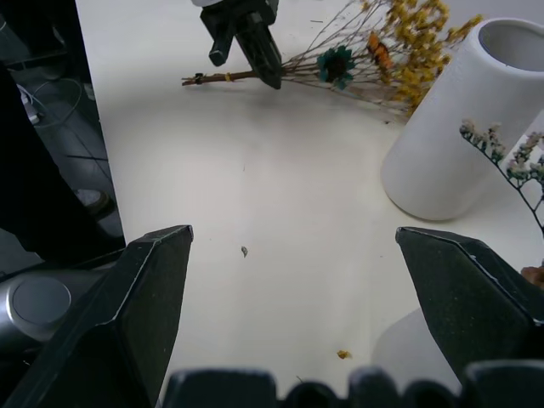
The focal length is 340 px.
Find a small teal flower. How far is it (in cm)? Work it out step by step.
Pixel: (337, 62)
Endpoints: (334, 47), (339, 88)
Apparent size = √((339 − 334)² + (88 − 47)²) = 41 px
Real size ≈ 3.9 cm
Distance = focal length × real size / apparent size = 340 × 3.9 / 41 = 32.3 cm
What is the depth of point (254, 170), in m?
0.32
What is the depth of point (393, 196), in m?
0.29
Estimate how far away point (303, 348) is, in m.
0.23
